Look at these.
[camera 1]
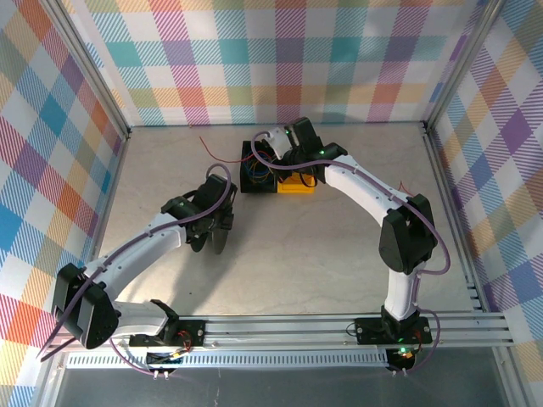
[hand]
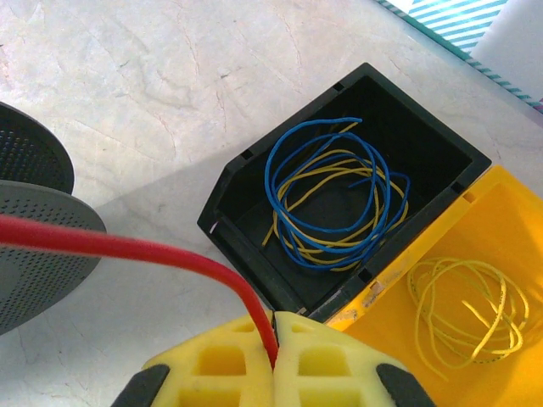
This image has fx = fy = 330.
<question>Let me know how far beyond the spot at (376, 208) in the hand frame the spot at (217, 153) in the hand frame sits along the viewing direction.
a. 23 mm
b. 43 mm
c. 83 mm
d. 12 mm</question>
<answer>b</answer>
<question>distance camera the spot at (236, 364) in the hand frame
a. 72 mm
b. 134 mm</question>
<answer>a</answer>
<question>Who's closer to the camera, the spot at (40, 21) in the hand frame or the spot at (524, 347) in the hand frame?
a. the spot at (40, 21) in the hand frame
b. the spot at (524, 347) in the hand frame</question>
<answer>b</answer>
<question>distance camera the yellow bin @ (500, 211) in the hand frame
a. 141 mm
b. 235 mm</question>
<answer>b</answer>
